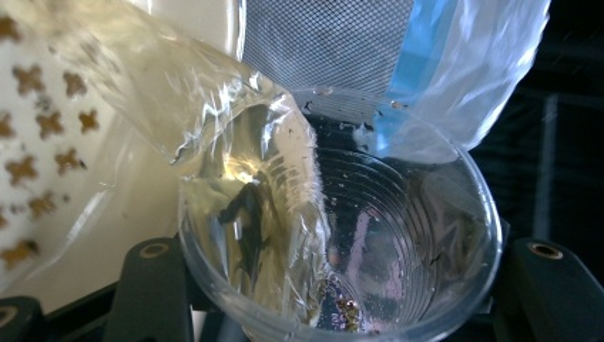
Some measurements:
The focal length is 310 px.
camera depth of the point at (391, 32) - 0.232 m
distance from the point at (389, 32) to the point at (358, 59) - 0.032 m
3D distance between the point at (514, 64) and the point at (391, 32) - 0.090 m
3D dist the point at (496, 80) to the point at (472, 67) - 0.021 m
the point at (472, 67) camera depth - 0.221 m
